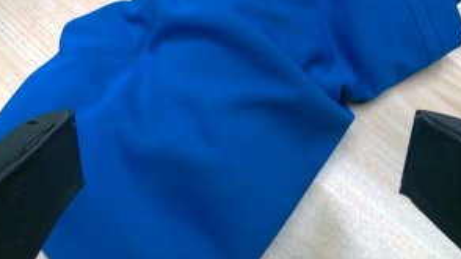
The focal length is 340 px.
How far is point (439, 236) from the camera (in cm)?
12.5
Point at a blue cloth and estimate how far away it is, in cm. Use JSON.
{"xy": [229, 98], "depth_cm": 12.0}
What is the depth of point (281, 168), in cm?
12.0
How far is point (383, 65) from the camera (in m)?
0.145
